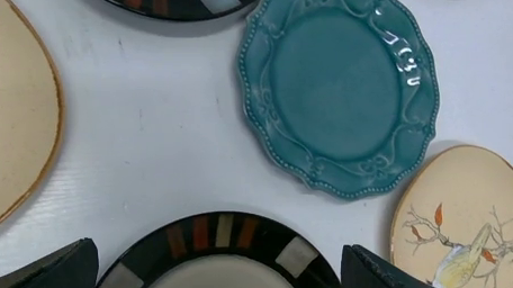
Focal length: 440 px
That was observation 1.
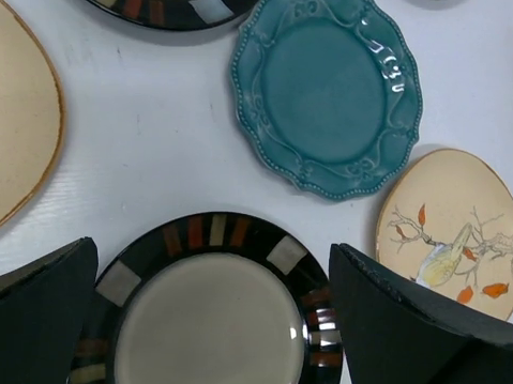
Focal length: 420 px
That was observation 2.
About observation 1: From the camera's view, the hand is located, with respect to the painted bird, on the left.
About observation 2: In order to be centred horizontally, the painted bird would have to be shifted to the left.
